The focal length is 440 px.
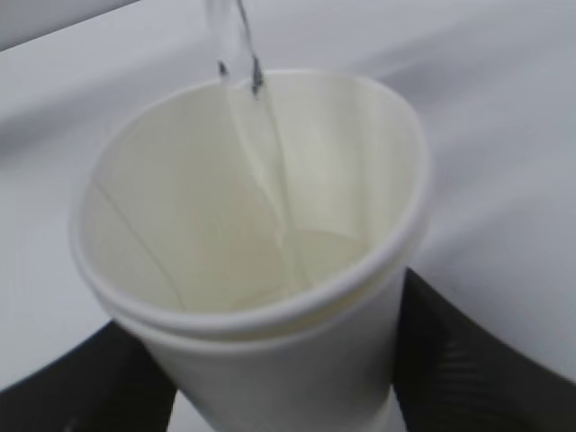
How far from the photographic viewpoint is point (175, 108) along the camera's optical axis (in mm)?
110

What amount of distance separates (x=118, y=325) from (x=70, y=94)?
13.87 inches

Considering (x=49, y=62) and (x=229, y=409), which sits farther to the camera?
(x=49, y=62)

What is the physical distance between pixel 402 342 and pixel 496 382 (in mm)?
34

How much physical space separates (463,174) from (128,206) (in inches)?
7.06

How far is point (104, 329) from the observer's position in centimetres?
8.7

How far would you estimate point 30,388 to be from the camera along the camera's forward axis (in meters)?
0.068

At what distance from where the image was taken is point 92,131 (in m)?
0.330

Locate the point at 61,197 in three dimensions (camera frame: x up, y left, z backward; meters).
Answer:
(0.001, 0.145, -0.283)

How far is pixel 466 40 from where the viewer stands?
1.065 ft

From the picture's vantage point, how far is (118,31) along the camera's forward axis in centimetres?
46.3

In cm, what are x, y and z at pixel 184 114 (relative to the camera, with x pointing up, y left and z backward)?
(2.1, 2.7, -11.2)

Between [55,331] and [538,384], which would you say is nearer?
[538,384]

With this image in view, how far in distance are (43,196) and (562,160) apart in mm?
302

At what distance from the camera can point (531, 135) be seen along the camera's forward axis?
23.8 centimetres

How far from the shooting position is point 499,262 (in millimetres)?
186

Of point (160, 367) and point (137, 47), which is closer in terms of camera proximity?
point (160, 367)

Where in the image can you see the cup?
(270, 297)
